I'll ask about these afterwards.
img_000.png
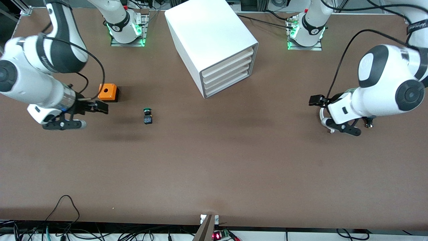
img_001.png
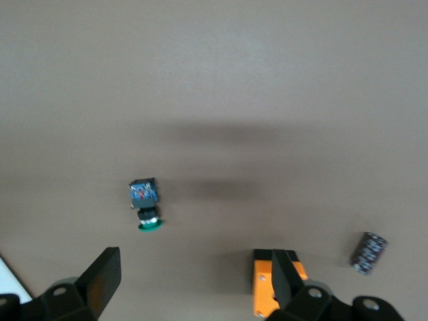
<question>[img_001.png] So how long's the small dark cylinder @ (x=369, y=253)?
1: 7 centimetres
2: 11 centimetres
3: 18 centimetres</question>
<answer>1</answer>
